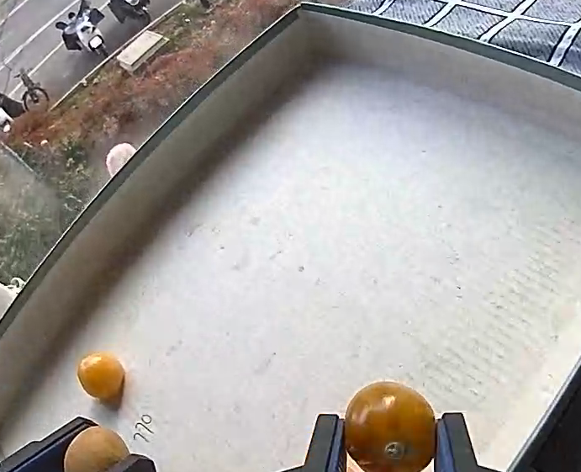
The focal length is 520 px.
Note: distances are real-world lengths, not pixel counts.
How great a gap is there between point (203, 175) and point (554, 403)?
19.7 cm

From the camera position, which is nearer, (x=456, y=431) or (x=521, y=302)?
(x=456, y=431)

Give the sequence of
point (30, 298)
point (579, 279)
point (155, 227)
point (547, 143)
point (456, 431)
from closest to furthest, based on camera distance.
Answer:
1. point (456, 431)
2. point (579, 279)
3. point (547, 143)
4. point (30, 298)
5. point (155, 227)

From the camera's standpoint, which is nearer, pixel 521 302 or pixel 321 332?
pixel 521 302

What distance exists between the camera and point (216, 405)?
18.7 cm

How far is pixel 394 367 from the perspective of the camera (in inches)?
6.67

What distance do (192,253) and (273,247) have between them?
0.042 metres

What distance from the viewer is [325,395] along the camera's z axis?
173mm

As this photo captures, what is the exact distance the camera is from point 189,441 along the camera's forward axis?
0.183 metres

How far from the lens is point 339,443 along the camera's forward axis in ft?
0.340

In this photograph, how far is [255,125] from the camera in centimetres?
26.9

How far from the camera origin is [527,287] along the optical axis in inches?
6.59

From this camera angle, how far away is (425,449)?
0.108 m

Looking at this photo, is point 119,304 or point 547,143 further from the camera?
point 119,304

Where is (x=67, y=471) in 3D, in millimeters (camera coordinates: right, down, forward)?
(-84, 80, 161)

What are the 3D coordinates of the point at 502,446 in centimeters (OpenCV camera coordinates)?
(6.5, 6.5, 14.2)

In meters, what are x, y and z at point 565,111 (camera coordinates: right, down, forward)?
(0.110, -0.055, 0.187)

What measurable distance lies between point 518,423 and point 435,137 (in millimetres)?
129

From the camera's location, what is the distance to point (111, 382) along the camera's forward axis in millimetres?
202

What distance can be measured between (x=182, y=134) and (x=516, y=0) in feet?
0.672

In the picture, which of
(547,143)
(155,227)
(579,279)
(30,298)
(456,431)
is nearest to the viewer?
(456,431)

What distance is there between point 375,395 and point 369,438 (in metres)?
0.010

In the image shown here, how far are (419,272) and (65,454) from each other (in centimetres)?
15.2
